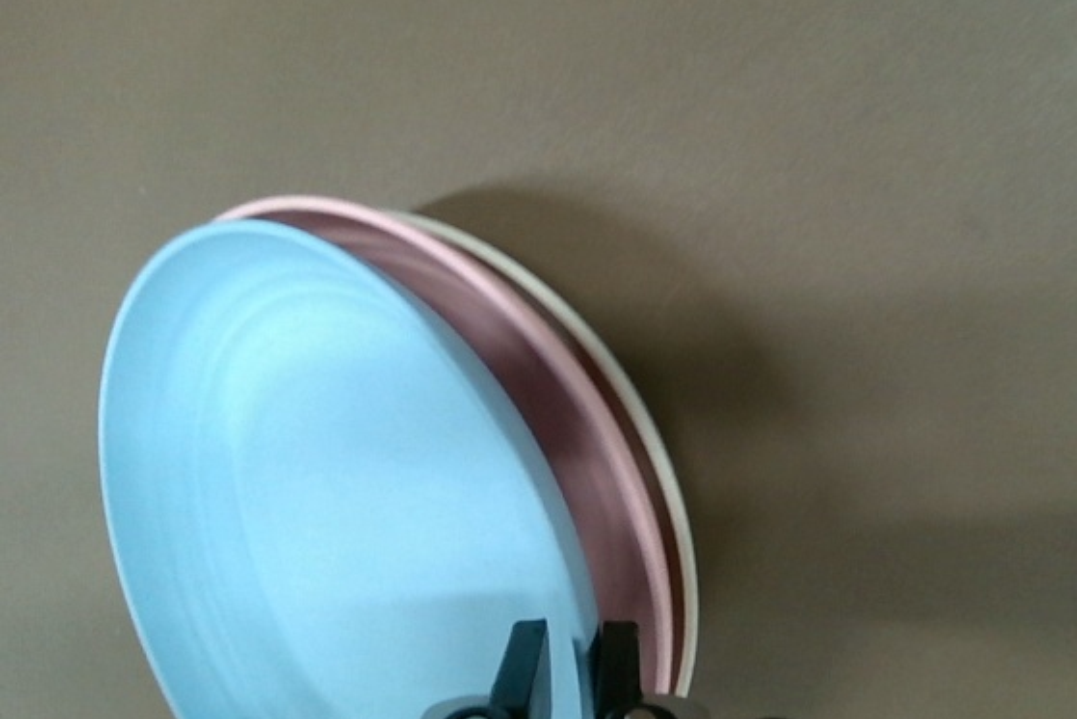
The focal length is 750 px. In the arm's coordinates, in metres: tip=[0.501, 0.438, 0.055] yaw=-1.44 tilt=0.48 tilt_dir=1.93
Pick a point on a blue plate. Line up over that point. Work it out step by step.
Blue plate: at (340, 519)
Going straight down, the gripper lands at: (661, 570)
Gap right in the image ≈ -0.088 m
Gap up in the image ≈ 0.012 m
Image right, in the arm's axes = (cos(yaw), sin(yaw)) = (cos(-1.44), sin(-1.44)) = (0.130, -0.991)
Image up, in the arm's axes = (-sin(yaw), cos(yaw)) = (0.991, 0.130)
Move = gap right × image right + gap up × image up = -0.088 × (0.130, -0.991) + 0.012 × (0.991, 0.130) = (0.000, 0.089) m
New position = tip + move = (0.501, 0.438) + (0.000, 0.089) = (0.501, 0.527) m
Length of the move = √(0.000² + 0.089²) = 0.089 m
Already lined up (within 0.02 m)? 0.089 ≥ 0.02, so no
